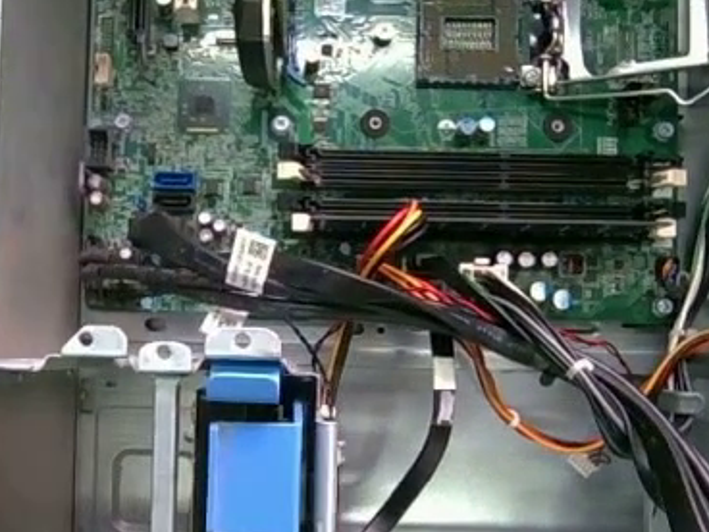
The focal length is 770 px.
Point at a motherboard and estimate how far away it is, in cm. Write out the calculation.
Pixel: (326, 37)
Opposite edges: (91, 95), (663, 95)
Size in pixels = 663 − 91 = 572 px
Physical size ≈ 23.2 cm
Depth = focal length × physical size / size in pixels = 770 × 23.2 / 572 = 31.2 cm
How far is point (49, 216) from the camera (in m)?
0.28
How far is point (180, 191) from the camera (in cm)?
31.2
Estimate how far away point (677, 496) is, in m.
0.22
